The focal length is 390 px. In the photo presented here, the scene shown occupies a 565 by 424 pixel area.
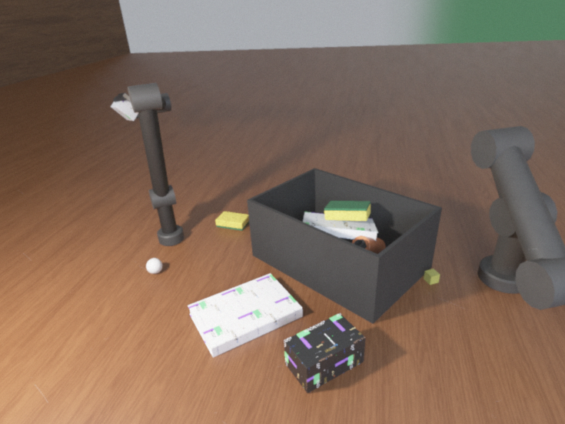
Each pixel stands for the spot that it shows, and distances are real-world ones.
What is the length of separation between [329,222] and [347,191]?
0.15 meters

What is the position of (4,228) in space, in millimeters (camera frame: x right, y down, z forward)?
(-900, 55, 1263)

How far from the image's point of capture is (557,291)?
64.3 centimetres

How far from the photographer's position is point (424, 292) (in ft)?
2.98

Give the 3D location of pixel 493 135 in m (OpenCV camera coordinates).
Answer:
(0.445, -0.161, 0.846)

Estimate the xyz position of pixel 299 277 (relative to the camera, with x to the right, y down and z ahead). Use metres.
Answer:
(0.041, 0.158, 0.954)

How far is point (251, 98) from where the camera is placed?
2.72 meters

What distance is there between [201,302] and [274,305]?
0.542ft

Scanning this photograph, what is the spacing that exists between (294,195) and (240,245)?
0.677ft

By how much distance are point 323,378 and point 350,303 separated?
0.20 meters

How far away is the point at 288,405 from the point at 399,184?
37.46 inches

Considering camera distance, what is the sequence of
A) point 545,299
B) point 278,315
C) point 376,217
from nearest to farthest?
point 545,299 < point 278,315 < point 376,217

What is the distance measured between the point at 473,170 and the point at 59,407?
145.7 cm

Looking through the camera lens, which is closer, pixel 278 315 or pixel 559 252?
pixel 559 252

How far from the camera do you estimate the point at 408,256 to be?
854 millimetres

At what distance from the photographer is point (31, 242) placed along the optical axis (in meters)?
1.18

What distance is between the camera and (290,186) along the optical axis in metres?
1.08

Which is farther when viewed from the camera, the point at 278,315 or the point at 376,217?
the point at 376,217

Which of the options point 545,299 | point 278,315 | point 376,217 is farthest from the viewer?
point 376,217

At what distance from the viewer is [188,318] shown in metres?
0.87

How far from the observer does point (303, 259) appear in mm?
916

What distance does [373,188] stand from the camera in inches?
39.96
